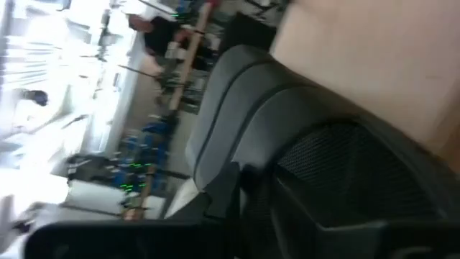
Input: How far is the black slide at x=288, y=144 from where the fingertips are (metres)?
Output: 0.028 m
